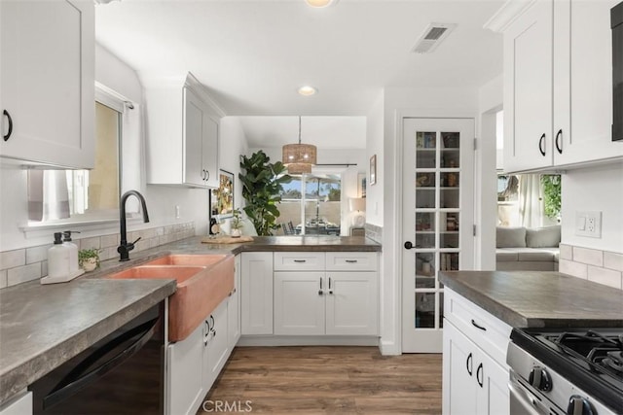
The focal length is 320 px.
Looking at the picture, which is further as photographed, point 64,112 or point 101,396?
point 64,112

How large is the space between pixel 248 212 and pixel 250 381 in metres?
3.63

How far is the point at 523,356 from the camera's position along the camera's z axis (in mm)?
943

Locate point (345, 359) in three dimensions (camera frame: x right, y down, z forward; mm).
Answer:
(284, 1285, 2701)

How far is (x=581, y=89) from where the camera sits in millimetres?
1189

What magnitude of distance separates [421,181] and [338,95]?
42.8 inches

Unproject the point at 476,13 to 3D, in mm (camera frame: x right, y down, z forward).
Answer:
(880, -1038, 1701)

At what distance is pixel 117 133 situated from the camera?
234 cm

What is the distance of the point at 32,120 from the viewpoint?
1.11 m

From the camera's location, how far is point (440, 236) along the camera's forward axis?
2832 mm

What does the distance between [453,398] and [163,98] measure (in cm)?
276

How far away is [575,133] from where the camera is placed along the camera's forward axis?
121 centimetres

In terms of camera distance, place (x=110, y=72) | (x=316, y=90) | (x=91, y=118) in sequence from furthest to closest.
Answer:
1. (x=316, y=90)
2. (x=110, y=72)
3. (x=91, y=118)

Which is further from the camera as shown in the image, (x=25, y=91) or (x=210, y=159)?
(x=210, y=159)

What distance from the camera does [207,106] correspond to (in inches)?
120

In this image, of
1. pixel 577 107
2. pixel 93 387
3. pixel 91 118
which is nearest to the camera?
pixel 93 387

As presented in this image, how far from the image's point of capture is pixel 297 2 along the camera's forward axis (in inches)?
63.4

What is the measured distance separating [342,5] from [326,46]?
0.41m

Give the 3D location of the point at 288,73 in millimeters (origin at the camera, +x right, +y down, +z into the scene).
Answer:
(-175, -1027, 2439)

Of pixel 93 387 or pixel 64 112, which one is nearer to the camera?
pixel 93 387

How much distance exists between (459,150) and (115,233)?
9.16 feet

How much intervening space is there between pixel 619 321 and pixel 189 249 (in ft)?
8.20

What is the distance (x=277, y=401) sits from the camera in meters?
2.10
